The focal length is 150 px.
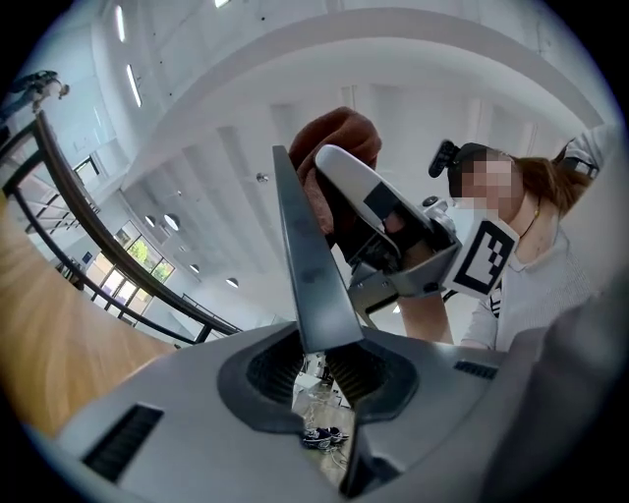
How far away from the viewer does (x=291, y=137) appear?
7.955 feet

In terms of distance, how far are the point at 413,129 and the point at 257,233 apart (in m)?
4.820

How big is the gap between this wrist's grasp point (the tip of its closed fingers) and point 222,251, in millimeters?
7277

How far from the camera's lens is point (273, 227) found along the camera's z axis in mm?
4443

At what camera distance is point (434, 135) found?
5.041 ft

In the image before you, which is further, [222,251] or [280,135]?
[222,251]

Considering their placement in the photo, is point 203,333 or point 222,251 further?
point 222,251

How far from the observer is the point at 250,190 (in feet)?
12.048

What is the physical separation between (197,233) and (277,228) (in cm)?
427.1

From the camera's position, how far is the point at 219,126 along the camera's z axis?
2504 mm

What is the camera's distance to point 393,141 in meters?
1.873

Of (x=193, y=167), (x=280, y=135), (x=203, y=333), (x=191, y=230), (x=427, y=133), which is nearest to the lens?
(x=203, y=333)

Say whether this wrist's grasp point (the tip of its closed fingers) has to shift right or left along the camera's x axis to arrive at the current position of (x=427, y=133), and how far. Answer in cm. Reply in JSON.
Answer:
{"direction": "right", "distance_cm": 167.7}

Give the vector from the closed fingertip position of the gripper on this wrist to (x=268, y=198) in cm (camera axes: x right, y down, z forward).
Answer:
(-121.2, -140.2, 361.9)

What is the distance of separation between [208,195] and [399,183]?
531.2 cm

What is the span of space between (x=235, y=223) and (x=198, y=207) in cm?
170.9

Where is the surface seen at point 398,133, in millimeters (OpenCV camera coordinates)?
(1280, -1785, 1751)

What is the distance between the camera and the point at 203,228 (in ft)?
17.377

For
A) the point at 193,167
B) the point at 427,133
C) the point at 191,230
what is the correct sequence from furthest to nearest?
the point at 191,230
the point at 193,167
the point at 427,133

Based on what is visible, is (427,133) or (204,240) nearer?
(427,133)

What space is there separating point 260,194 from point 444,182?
405.1 centimetres

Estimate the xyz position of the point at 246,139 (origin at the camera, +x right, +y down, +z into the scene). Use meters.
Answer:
(-1.500, -2.424, 2.677)

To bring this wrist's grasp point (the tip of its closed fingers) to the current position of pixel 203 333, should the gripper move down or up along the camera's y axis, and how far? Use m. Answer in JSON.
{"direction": "down", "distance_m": 0.592}

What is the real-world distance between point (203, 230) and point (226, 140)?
4.049 metres

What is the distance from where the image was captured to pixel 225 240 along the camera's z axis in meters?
5.516

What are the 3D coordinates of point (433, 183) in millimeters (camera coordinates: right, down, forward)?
(2064, -1157, 2050)

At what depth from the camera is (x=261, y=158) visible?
2943 millimetres
